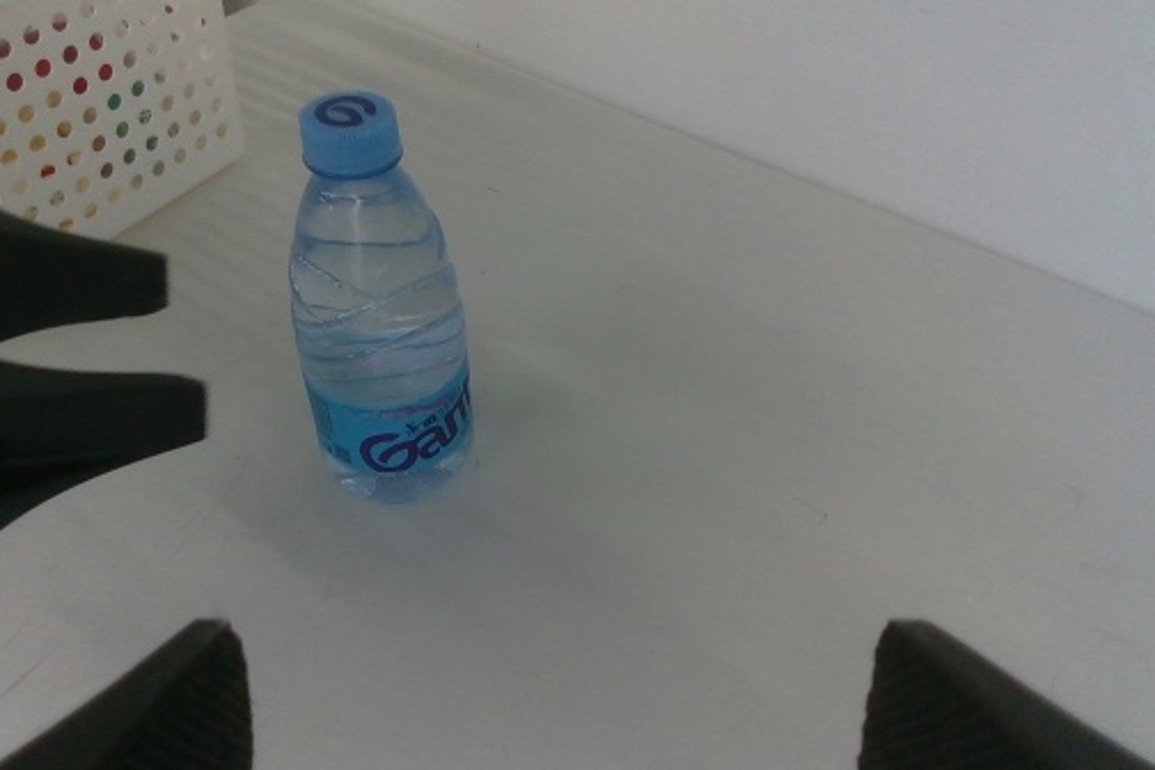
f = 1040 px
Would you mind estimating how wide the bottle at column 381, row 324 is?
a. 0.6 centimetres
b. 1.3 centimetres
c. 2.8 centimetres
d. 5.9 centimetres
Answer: d. 5.9 centimetres
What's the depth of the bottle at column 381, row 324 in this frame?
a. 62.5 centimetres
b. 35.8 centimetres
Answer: b. 35.8 centimetres
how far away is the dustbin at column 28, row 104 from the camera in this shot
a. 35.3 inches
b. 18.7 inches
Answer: b. 18.7 inches
